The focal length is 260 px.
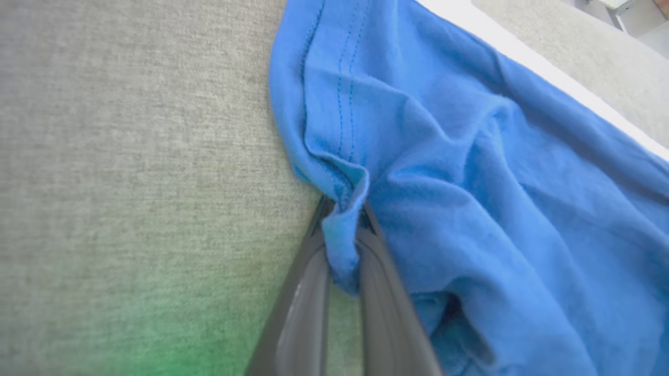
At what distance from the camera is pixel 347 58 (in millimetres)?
107

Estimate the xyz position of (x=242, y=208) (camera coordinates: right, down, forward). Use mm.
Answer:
(-30, 10, 84)

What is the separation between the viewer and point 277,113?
9.4 cm

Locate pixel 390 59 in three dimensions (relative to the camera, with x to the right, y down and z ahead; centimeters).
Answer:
(2.5, -5.1, 10.9)

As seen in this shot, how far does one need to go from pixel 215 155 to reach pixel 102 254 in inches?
1.64

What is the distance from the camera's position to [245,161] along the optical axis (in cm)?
8.8

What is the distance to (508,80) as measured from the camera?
12.5 cm

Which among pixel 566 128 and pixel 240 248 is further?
pixel 566 128

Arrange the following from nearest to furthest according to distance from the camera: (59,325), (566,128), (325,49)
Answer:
(59,325)
(325,49)
(566,128)

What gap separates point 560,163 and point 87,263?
0.630 feet

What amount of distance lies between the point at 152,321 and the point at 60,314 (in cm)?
2.3

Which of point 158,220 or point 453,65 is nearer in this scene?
point 158,220

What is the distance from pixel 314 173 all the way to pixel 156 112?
5.6 centimetres

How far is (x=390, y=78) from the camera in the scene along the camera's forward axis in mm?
107

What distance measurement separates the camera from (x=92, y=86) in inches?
3.10

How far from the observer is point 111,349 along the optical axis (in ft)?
0.21

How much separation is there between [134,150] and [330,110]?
2.62 inches

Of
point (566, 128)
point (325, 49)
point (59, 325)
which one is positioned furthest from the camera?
point (566, 128)

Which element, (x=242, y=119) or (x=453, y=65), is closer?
(x=242, y=119)

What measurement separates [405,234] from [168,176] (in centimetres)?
7.9

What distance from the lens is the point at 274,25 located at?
4.17 inches

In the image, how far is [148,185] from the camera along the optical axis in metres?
0.08

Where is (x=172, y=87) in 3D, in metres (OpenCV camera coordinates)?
(-0.055, -0.031, 0.086)
